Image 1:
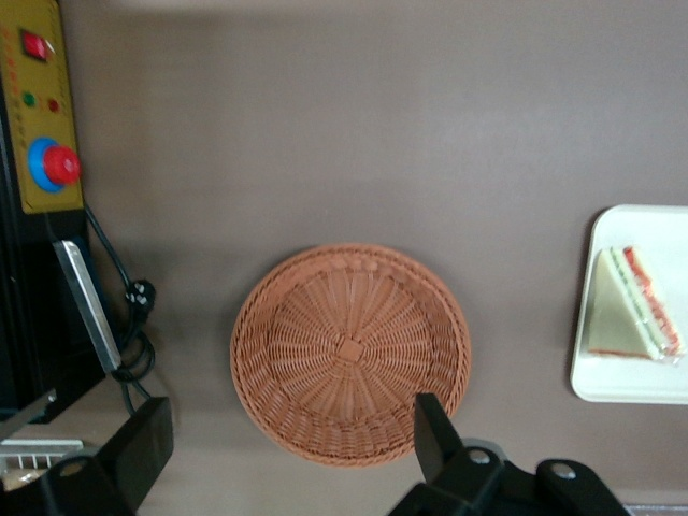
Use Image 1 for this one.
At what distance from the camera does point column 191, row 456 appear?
Roughly 59.5 centimeters.
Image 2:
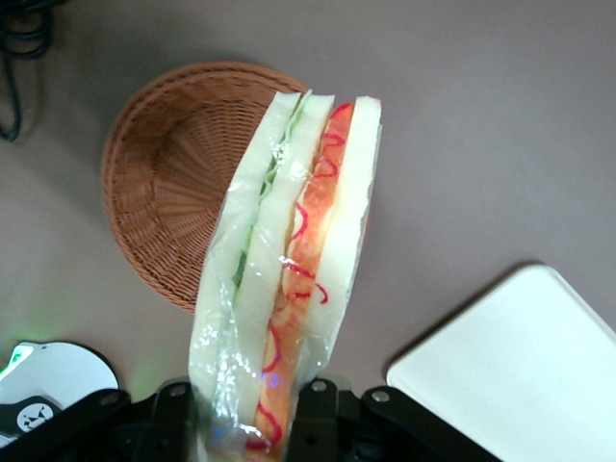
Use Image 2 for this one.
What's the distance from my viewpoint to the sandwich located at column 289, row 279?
Roughly 12.5 centimeters.
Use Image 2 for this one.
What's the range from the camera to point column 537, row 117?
Roughly 39.4 centimeters.
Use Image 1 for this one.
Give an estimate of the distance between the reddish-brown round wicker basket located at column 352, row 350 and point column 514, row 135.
Roughly 33.7 centimeters.
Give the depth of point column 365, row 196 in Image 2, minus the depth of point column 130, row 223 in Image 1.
-39.2 centimeters.
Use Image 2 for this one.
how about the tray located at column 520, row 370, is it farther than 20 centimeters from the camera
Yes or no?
Yes.
